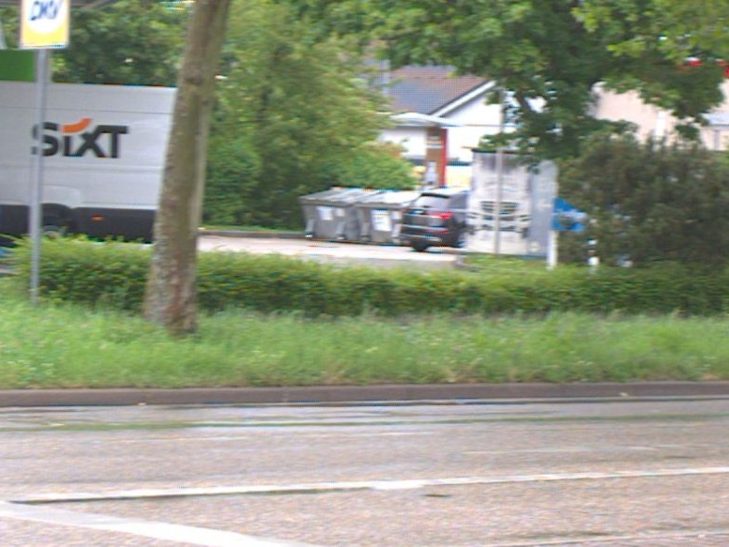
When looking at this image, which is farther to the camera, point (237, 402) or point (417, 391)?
point (417, 391)

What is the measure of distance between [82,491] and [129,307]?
13.0 m

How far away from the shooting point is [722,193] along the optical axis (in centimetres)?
4009

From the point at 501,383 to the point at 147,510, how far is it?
13.1 m

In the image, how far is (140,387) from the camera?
1021 inches

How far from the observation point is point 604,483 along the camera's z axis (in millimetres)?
19238

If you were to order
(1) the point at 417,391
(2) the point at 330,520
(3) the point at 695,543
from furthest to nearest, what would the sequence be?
(1) the point at 417,391 > (2) the point at 330,520 > (3) the point at 695,543

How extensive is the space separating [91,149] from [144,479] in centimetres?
2849

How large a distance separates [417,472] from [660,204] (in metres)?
21.2

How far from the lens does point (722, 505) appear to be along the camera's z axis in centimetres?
1782

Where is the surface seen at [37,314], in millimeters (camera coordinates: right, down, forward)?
(-2829, 355, 27741)

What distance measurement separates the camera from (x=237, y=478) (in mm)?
18599

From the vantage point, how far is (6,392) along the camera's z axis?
25.1 m

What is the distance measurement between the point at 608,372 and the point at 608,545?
15828mm

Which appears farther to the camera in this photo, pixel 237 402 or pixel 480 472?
pixel 237 402

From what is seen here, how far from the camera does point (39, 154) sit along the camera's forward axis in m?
45.8

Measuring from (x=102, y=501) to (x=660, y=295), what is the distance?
2372cm

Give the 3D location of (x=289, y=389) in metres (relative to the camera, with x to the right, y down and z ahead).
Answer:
(-0.63, 0.98, 27.25)

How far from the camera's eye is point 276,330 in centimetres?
2834

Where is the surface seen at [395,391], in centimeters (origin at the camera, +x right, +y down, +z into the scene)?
(27, 102, 2794)

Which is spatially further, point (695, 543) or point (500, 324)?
point (500, 324)

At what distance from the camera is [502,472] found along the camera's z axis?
19411 mm

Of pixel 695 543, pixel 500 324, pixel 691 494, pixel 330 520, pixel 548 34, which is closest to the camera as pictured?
pixel 695 543
